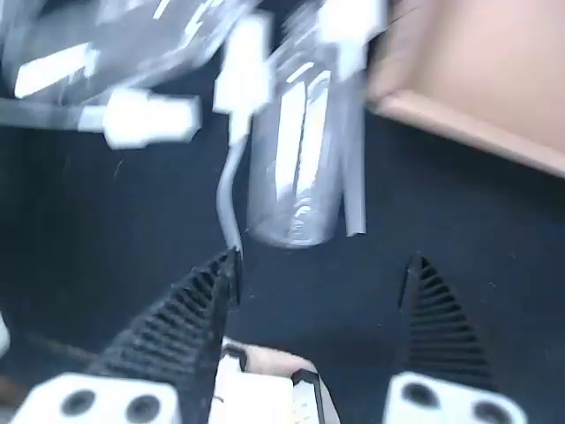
how far away is the surface at (438, 372) from the camera in this shot 8.2 cm
how far away is the surface at (401, 70) from the camera in this shot 17.3 cm
how far away is the surface at (466, 83) from the camera in this shot 20.2 cm
how far away is the surface at (172, 156) from the camera in this shot 22.2 cm
how far away is the surface at (27, 102) from the camera in this shot 21.1 cm
how far away is the surface at (384, 47) from the camera in this shot 19.4 cm
I want to know how far the surface at (557, 120) is from the camera. 20.7 cm
